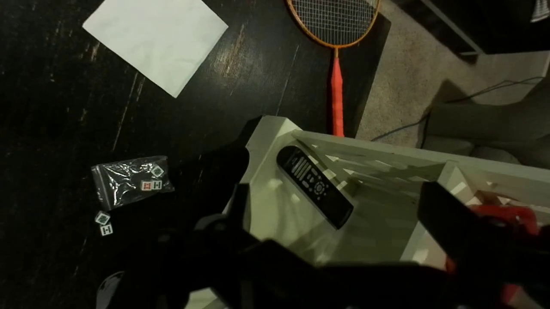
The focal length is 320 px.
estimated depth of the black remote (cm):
61.2
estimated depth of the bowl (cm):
33.7
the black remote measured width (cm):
5.7
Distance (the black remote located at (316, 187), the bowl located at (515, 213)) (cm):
32.8
